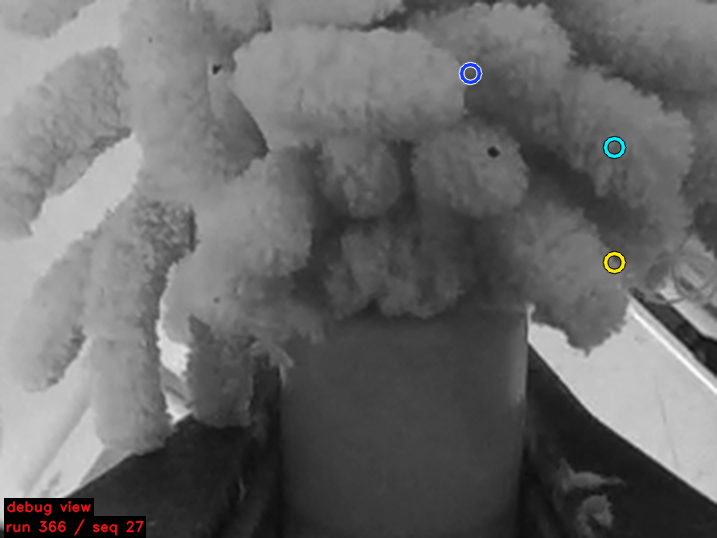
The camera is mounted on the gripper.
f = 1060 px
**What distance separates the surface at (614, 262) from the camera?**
roughly 8.5 cm

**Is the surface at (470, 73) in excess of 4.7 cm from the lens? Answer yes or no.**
yes

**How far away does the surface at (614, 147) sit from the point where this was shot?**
roughly 7.7 cm

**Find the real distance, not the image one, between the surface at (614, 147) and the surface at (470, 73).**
roughly 1.2 cm

